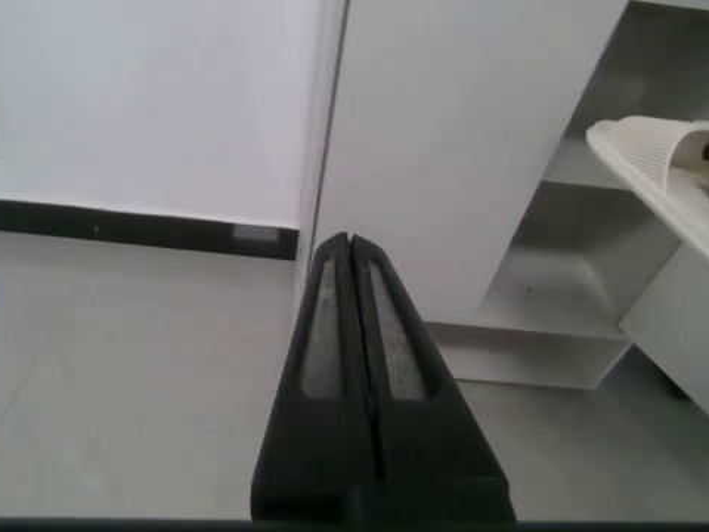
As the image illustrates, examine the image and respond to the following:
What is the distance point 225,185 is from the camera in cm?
58.2

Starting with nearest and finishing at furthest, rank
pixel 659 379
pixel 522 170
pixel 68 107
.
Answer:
1. pixel 522 170
2. pixel 68 107
3. pixel 659 379

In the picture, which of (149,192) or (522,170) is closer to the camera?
(522,170)

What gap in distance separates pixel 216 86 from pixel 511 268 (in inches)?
15.29

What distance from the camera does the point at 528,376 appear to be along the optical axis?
58.6 centimetres

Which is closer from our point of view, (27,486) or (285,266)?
(27,486)

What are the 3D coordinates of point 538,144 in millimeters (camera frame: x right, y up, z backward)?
(136, 91, -375)

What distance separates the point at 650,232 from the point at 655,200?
0.276 metres

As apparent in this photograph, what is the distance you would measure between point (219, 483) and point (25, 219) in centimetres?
41.8

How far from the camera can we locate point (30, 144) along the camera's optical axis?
526 millimetres

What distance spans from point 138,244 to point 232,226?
129 millimetres

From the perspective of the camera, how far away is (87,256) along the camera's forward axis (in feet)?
1.914

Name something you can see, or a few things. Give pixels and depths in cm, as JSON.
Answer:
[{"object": "white slippers", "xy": [689, 179], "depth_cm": 27.1}]

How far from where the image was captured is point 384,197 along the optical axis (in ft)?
1.286

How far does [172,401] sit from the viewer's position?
47.4cm

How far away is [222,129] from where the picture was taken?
540 millimetres

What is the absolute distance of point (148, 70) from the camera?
494 millimetres

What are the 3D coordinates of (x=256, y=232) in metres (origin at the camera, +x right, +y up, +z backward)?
(-0.129, 0.044, -0.620)
